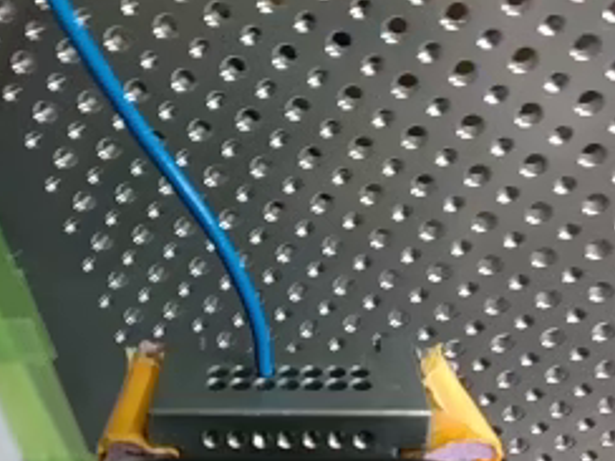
What's the camera-distance offset of point (114,341) beyond point (575,26)? Answer: 9.4 cm
farther from camera: point (452,439) than point (497,424)? Return a boolean. Answer: false
Checking: how far is point (311,122) from my camera right now? Answer: 29.0 cm
how far is it point (333,321) to point (575,26) Answer: 15.1 cm
distance from camera to point (404,227)? Answer: 30.7 cm
